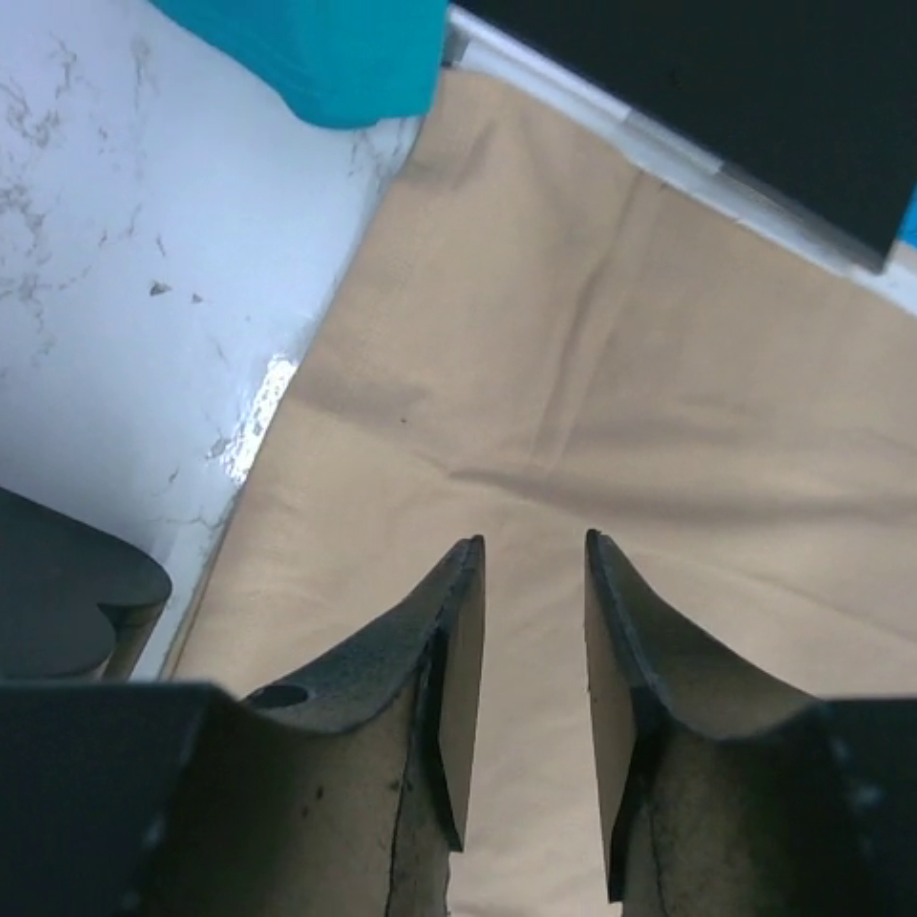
Q: What is the fingertip distance to the teal cloth at column 348, row 62? Report lengths in metres. No need to be exact.
A: 0.21
Q: How far ahead of your fingertips is the tan cloth at column 556, row 352, counting only the way the gripper faces? Report lengths in metres. No need to be exact.
A: 0.17
Q: Is the robot's tool lined up with the tan cloth at column 556, row 352, allowing 0.05 metres of error?
A: no
